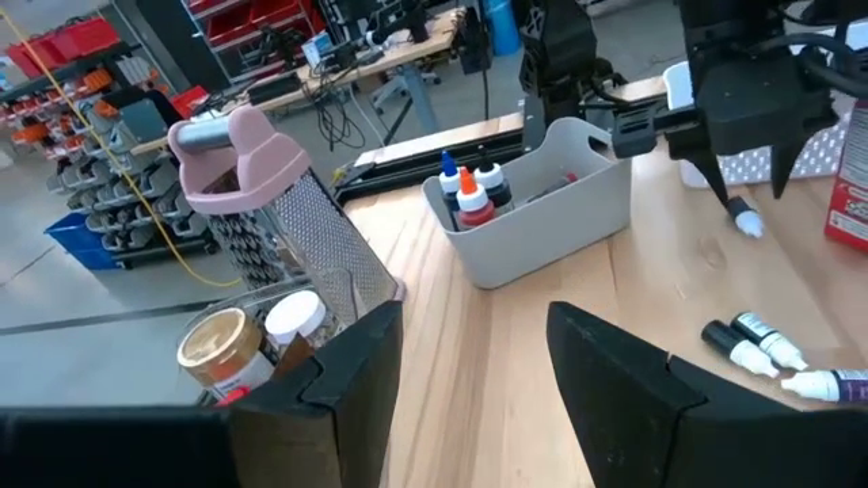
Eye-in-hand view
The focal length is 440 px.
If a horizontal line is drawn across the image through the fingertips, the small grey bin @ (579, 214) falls above it.
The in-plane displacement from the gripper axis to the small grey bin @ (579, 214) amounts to 123 millimetres to the right and 57 millimetres down.
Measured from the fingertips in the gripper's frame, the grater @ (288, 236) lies 138 millimetres to the left, 63 millimetres down and 256 millimetres forward.
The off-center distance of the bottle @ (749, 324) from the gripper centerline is 202 millimetres to the right.
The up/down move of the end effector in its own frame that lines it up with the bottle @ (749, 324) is 95 millimetres down.
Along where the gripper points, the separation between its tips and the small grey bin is 303 millimetres.
